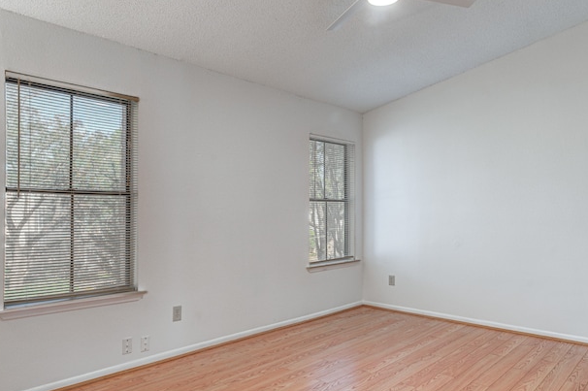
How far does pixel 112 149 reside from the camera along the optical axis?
3139 mm

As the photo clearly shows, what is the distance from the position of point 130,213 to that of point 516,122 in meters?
3.79

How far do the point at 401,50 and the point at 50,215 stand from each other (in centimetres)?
321

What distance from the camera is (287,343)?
3.82 metres

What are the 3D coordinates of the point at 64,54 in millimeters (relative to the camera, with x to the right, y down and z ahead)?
(-1570, -963, 2874)

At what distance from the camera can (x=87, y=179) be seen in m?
3.00

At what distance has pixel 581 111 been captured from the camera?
3.90m

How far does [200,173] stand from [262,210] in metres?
0.81

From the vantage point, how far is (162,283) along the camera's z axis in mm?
3352

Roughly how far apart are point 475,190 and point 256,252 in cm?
245

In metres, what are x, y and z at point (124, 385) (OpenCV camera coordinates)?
(-1.17, 1.31, 2.88)

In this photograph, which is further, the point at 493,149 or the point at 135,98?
the point at 493,149

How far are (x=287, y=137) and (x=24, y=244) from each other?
2.61 meters

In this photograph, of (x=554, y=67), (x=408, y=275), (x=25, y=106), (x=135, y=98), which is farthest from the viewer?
(x=408, y=275)

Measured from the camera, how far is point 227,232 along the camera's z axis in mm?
3851

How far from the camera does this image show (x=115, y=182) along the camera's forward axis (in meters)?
3.15

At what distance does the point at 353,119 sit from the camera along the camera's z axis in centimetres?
537

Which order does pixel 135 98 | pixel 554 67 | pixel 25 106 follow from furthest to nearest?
1. pixel 554 67
2. pixel 135 98
3. pixel 25 106

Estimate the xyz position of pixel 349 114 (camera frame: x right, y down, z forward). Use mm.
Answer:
(709, -1022, 5309)

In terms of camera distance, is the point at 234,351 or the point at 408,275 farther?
the point at 408,275

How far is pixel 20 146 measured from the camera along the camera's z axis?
8.90 feet

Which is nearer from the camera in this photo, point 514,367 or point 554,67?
point 514,367

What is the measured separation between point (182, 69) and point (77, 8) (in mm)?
986
